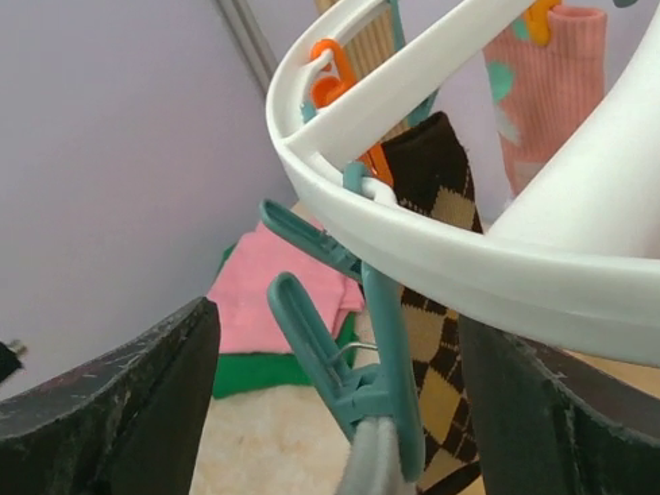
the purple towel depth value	Not in frame.
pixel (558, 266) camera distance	10cm.
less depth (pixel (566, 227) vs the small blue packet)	Not in this picture.
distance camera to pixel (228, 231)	90cm.
